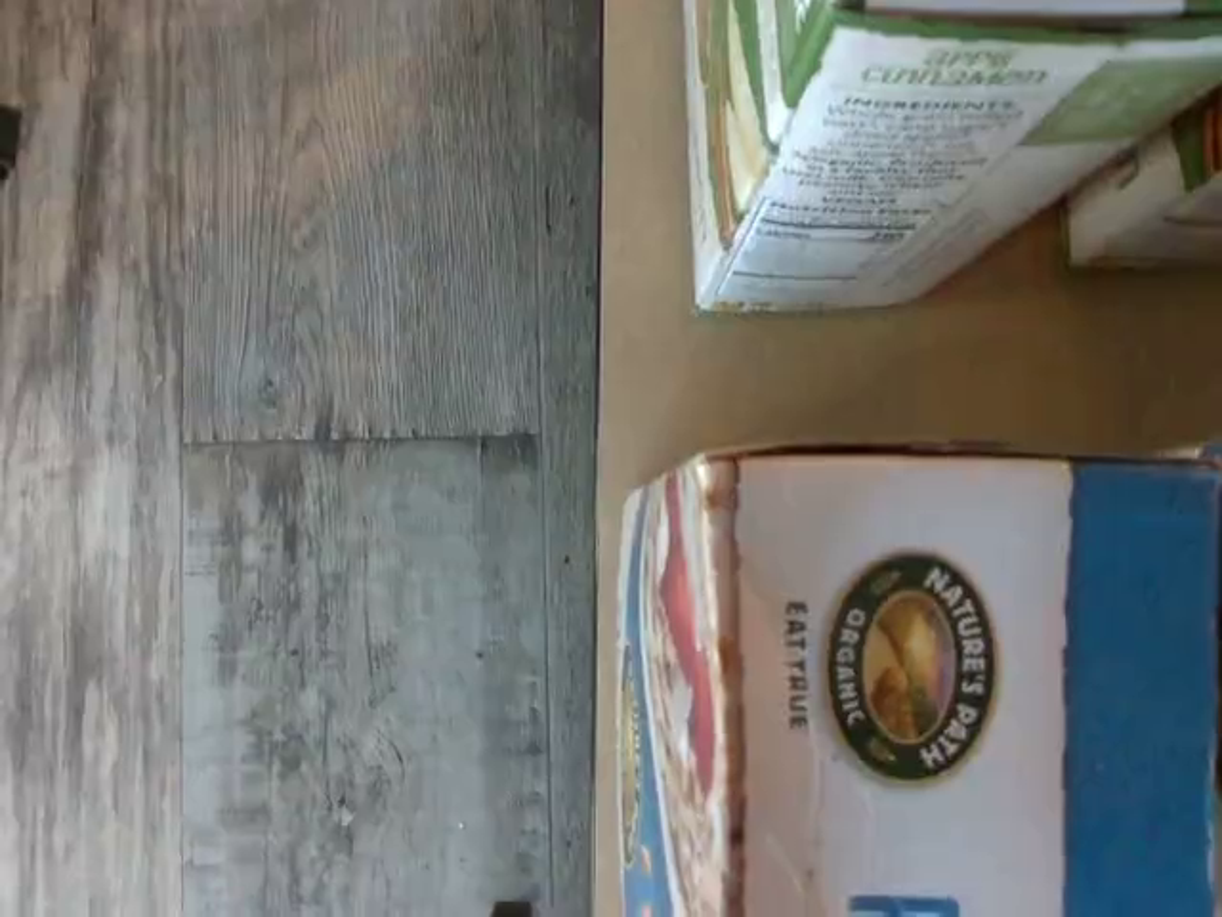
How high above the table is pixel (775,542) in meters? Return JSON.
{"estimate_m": 0.200}

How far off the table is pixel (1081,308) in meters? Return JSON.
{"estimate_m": 0.000}

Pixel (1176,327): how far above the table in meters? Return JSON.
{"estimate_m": 0.000}

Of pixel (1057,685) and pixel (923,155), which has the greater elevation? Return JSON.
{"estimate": "pixel (1057,685)"}

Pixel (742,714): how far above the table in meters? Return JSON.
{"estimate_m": 0.199}

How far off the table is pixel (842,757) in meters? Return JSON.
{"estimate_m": 0.197}

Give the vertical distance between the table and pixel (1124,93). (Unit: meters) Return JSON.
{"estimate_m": 0.177}

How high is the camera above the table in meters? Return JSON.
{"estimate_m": 0.344}

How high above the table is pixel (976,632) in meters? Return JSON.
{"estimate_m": 0.198}

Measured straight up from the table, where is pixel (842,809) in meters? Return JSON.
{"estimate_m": 0.197}

